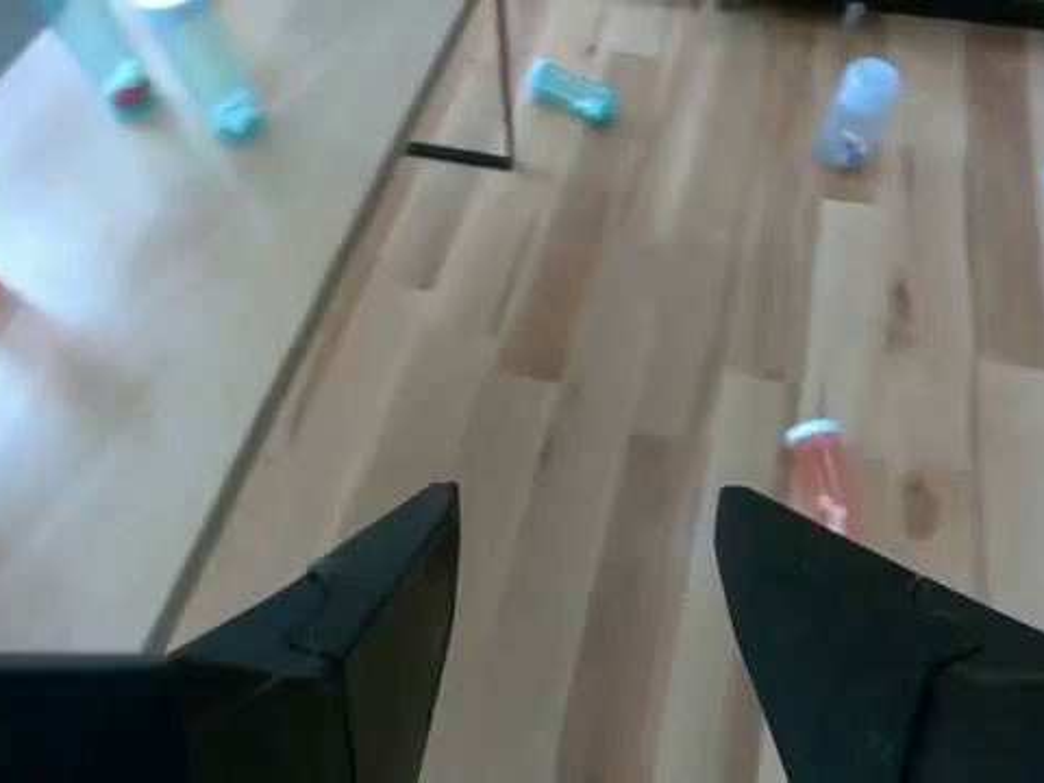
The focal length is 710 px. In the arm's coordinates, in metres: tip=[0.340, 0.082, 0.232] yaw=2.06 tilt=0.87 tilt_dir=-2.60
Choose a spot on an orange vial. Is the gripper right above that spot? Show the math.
Orange vial: at (821, 481)
Where the gripper would land: (592, 704)
Offset right in the image ≈ 0.118 m
Offset up in the image ≈ 0.103 m
Image right, in the arm's axes = (cos(yaw), sin(yaw)) = (cos(2.06), sin(2.06)) = (-0.470, 0.883)
Image up, in the arm's axes = (-sin(yaw), cos(yaw)) = (-0.883, -0.470)
Move = offset right × image right + offset up × image up = 0.118 × (-0.470, 0.883) + 0.103 × (-0.883, -0.470) = (-0.146, 0.056) m
Target = tip + move = (0.340, 0.082) + (-0.146, 0.056) = (0.194, 0.138) m
Distance to move = √((-0.146)² + 0.056²) = 0.156 m
Lined up (within 0.02 m)? 0.156 ≥ 0.02, so no
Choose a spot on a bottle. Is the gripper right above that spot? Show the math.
Bottle: at (188, 42)
Where the gripper would land: (592, 704)
Offset right in the image ≈ -0.143 m
Offset up in the image ≈ 0.202 m
Image right, in the arm's axes = (cos(yaw), sin(yaw)) = (cos(2.06), sin(2.06)) = (-0.470, 0.883)
Image up, in the arm's axes = (-sin(yaw), cos(yaw)) = (-0.883, -0.470)
Move = offset right × image right + offset up × image up = -0.143 × (-0.470, 0.883) + 0.202 × (-0.883, -0.470) = (-0.111, -0.221) m
Target = tip + move = (0.340, 0.082) + (-0.111, -0.221) = (0.229, -0.139) m
Distance to move = √((-0.111)² + (-0.221)²) = 0.247 m
Lined up (within 0.02 m)? 0.247 ≥ 0.02, so no
